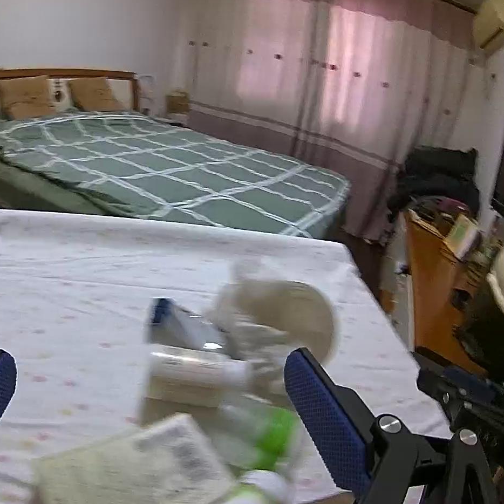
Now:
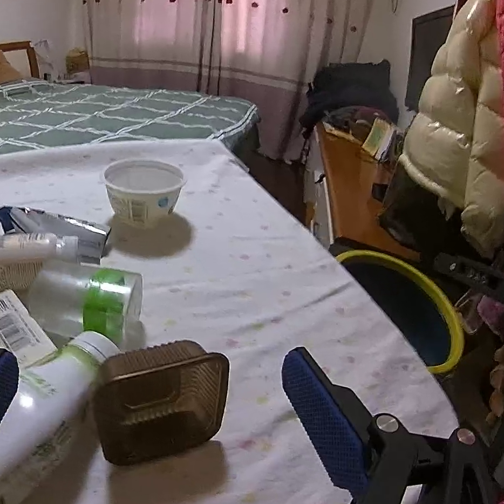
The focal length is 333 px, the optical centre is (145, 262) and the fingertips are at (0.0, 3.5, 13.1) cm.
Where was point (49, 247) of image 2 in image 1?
[223, 376]
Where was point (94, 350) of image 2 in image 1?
[274, 490]
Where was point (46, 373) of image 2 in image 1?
out of view
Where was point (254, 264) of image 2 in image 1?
[375, 397]
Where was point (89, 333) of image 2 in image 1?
[265, 472]
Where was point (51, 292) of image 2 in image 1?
[228, 425]
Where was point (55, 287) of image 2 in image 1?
[233, 422]
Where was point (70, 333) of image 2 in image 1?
[241, 464]
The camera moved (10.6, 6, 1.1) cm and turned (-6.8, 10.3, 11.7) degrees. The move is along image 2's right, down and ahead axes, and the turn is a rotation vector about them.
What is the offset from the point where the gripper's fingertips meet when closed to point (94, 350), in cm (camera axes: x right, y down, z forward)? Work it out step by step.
Match in image 1: (274, 490)
Lens distortion: too large to triangulate
Depth ~ 18.5 cm
Right of the camera = (x - centre x) * depth / focal length = (94 - 145) * 18.5 / 333 = -2.8 cm
Down from the camera = (y - centre y) * depth / focal length = (350 - 262) * 18.5 / 333 = 4.9 cm
Offset = (right, down, depth) - fingertips = (-2.8, 4.9, 18.5) - (0.0, 3.5, 13.1) = (-2.8, 1.4, 5.4) cm
Between the fingers? no
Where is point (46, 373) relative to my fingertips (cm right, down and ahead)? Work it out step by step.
Match in image 1: out of view, so can't triangulate
Depth ~ 16.5 cm
Right of the camera ~ -5.3 cm
Down from the camera ~ 5.9 cm
Offset = (right, down, depth) - fingertips = (-5.3, 5.9, 16.5) - (0.0, 3.5, 13.1) = (-5.3, 2.4, 3.4) cm
Between the fingers? no
